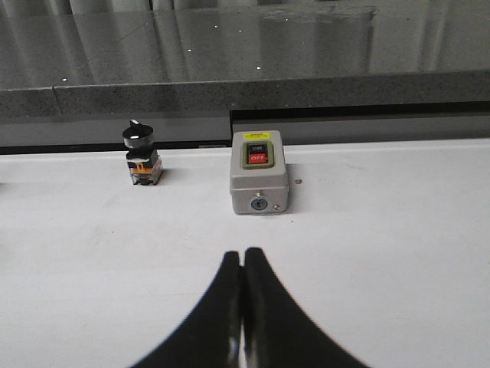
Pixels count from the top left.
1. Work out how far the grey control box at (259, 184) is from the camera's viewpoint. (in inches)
Depth: 15 inches.
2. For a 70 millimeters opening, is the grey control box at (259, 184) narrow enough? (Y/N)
Y
